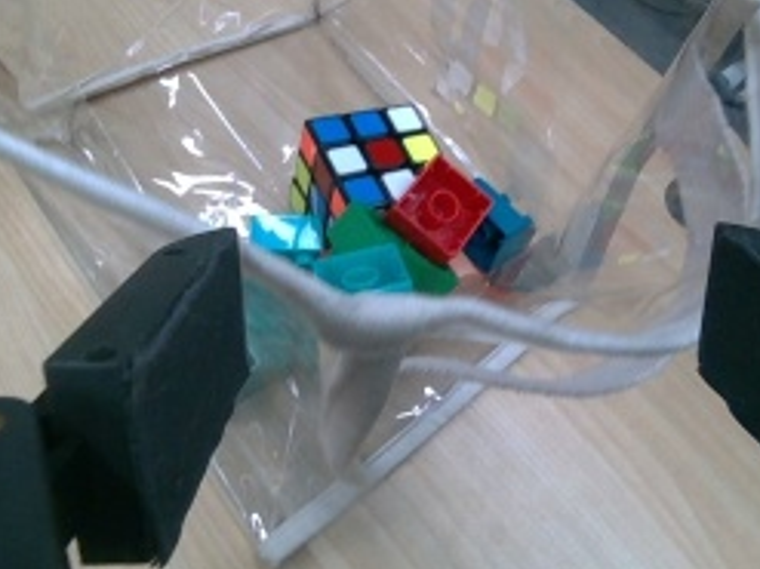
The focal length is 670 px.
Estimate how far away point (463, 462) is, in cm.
29.0
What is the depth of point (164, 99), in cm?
36.0
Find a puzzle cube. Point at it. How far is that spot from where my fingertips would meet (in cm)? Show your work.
Where the fingertips would meet: pixel (470, 257), depth ≈ 11.2 cm
Puzzle cube: pixel (367, 149), depth ≈ 30.1 cm
Forward = object depth − fingertip depth = 30.1 − 11.2 = 18.9 cm
Right of the fingertips ≈ -3.1 cm
Down from the fingertips ≈ -3.8 cm
Total distance = √(forward² + right² + down²) = √(18.9² + (-3.1)² + (-3.8)²) = 19.5 cm
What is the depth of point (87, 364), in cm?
6.2
